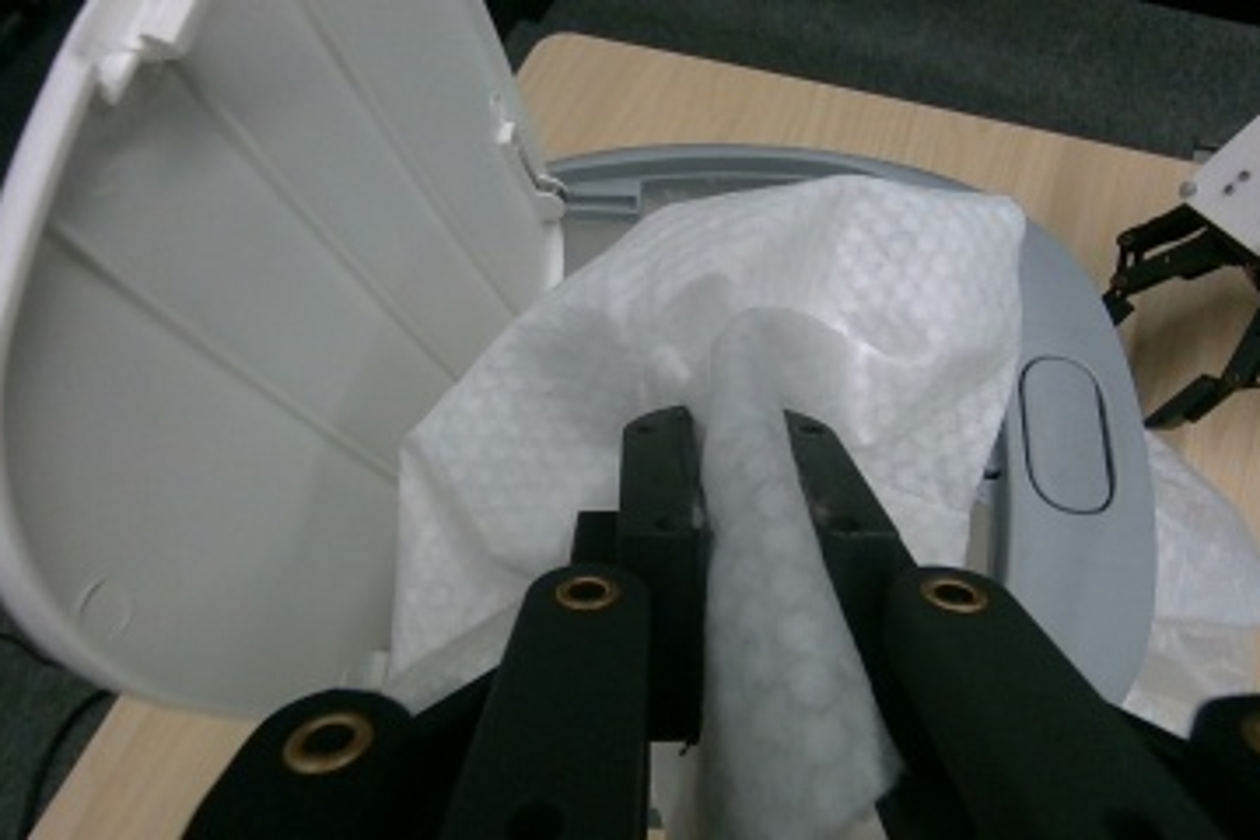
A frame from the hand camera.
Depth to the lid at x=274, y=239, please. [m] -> Approx. 0.128 meters
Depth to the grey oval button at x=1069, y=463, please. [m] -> Approx. 0.183 meters
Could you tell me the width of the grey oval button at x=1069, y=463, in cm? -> Approx. 2.0 centimeters
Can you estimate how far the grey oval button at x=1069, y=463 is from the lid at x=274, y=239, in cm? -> Approx. 17.8 centimeters
